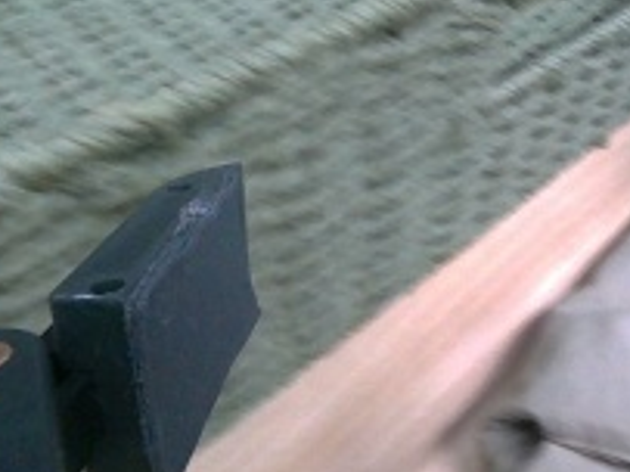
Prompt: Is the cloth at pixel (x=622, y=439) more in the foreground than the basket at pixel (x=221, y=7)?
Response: yes

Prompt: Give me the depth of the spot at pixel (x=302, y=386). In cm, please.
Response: 21.2 cm

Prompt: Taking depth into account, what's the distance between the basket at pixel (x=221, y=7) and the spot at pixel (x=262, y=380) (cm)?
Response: 18.6 cm

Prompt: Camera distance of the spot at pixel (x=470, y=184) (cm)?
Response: 21.1 cm

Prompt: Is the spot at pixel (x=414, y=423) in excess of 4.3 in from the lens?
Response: yes

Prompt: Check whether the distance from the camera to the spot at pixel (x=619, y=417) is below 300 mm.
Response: yes

